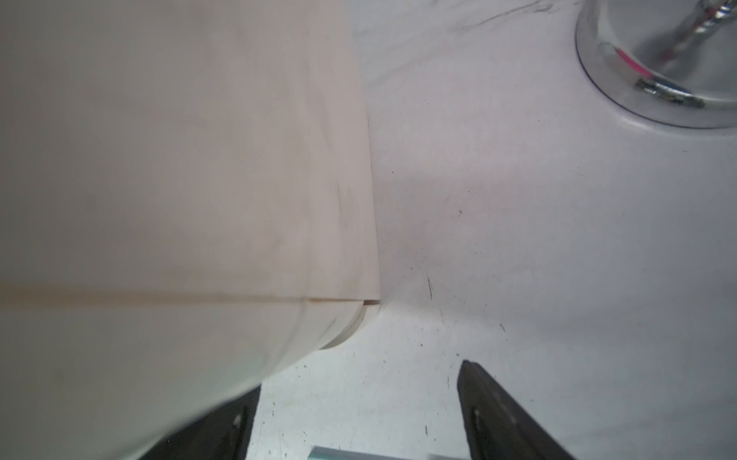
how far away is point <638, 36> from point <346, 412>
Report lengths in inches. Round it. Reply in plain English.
A string stretched from point <346, 412> to point <638, 36> would measure 13 in.
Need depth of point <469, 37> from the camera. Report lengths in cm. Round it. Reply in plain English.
Point <469, 37> sits 23 cm from the camera.
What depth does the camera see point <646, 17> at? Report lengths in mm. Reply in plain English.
Measured from the camera, point <646, 17> is 185 mm away.
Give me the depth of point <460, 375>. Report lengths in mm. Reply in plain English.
Seen from the camera, point <460, 375> lies at a depth of 96 mm.
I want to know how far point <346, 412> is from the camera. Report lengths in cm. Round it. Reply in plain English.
The camera is separated from point <346, 412> by 18 cm.
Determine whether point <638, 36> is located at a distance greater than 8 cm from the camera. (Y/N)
Y
